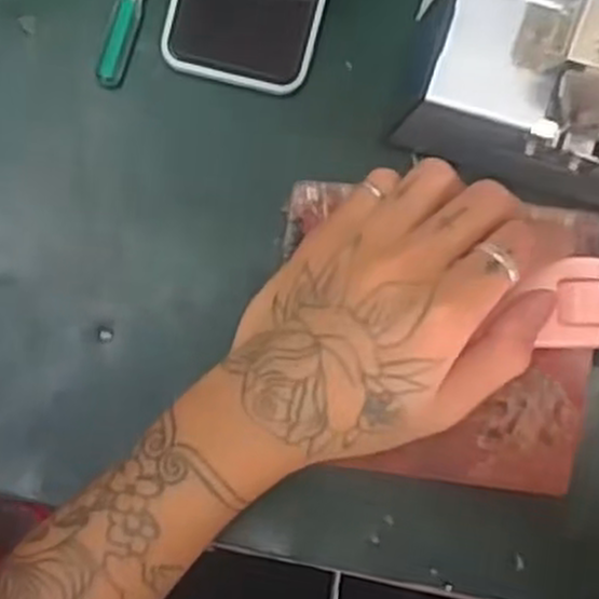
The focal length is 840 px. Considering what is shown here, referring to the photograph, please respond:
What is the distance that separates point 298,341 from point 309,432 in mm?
38

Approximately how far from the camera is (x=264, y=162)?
433mm

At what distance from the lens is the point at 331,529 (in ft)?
1.428

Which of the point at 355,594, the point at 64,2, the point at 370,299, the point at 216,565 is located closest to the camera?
the point at 370,299

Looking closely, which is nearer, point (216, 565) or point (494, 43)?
point (494, 43)

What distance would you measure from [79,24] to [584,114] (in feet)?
0.793

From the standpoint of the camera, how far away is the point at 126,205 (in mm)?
435

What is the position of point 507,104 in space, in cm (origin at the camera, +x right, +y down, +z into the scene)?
(8.4, -7.9, 37.1)

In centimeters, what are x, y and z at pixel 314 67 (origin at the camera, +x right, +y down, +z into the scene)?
(0.6, -11.5, 43.7)

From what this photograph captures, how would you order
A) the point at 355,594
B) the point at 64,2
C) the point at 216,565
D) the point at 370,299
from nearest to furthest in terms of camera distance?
the point at 370,299, the point at 64,2, the point at 355,594, the point at 216,565

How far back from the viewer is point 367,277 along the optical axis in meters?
0.345

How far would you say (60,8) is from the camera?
424 millimetres

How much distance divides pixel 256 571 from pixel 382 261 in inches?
15.03

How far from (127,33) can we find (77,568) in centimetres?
26.6

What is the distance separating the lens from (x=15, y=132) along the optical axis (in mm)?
424

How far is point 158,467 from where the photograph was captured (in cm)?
35.5

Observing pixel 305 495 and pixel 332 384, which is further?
pixel 305 495

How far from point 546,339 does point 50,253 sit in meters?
0.245

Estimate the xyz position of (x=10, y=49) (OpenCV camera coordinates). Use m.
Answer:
(-0.147, -0.127, 0.419)

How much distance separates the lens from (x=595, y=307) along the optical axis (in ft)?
1.287

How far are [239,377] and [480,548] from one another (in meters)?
0.172

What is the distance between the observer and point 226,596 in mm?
636

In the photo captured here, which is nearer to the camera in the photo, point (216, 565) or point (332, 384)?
point (332, 384)
